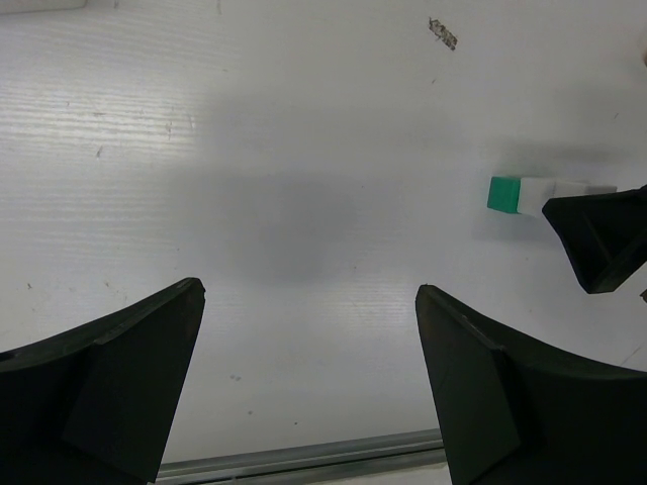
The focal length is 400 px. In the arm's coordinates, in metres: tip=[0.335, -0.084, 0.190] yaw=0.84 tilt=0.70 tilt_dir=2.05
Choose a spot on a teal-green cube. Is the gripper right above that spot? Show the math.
Teal-green cube: pixel (503, 187)
Spot straight below the gripper: (253, 217)
Offset right in the picture ~ 0.219 m
Offset up in the picture ~ 0.022 m
Picture right, in the arm's axes = (cos(yaw), sin(yaw)) = (cos(0.84), sin(0.84)) = (0.667, 0.745)
Picture up, in the arm's axes = (-sin(yaw), cos(yaw)) = (-0.745, 0.667)
Move = offset right * picture right + offset up * picture up = 0.219 * (0.667, 0.745) + 0.022 * (-0.745, 0.667) = (0.130, 0.178) m
Target = tip + move = (0.335, -0.084) + (0.130, 0.178) = (0.465, 0.094) m
Length of the move = sqrt(0.130**2 + 0.178**2) = 0.220 m
Lined up (within 0.02 m)? 0.220 >= 0.02, so no
